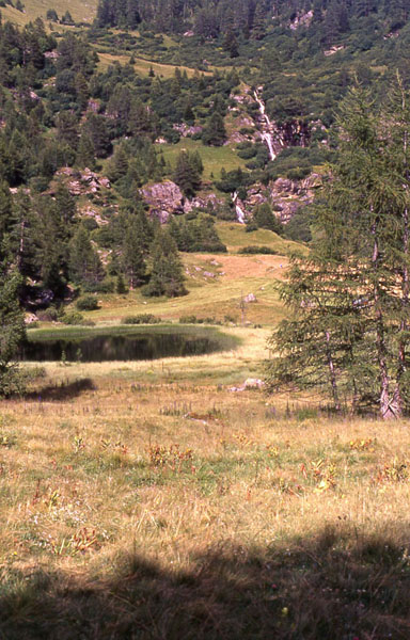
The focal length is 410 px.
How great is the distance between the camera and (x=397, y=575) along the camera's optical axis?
11.0ft

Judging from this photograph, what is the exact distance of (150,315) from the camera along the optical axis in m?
69.6

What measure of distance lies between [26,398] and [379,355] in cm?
1998

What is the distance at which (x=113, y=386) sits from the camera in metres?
29.8

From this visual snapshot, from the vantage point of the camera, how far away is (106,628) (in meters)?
2.68

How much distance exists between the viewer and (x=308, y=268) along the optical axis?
16938 mm

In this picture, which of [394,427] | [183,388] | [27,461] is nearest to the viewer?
[27,461]

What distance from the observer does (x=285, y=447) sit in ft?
29.2

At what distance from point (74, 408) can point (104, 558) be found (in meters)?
15.0

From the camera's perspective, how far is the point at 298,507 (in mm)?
4887

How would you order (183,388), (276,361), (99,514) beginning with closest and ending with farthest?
(99,514)
(276,361)
(183,388)

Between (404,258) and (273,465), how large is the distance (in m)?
9.09

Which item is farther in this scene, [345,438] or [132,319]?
[132,319]

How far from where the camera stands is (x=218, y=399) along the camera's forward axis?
24281 mm

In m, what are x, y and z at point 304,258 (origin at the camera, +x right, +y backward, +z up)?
(4.05, -16.58, 2.49)

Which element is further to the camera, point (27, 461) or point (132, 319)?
point (132, 319)

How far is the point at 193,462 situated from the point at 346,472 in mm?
2710

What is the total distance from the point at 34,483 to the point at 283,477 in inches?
149

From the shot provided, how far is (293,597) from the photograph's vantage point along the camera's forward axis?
9.76 ft

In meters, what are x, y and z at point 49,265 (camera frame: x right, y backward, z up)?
(-30.34, -79.75, 10.74)

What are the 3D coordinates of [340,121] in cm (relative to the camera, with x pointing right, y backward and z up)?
(501, -1513, 738)

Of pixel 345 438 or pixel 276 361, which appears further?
pixel 276 361

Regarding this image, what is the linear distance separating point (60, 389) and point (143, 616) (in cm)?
2785
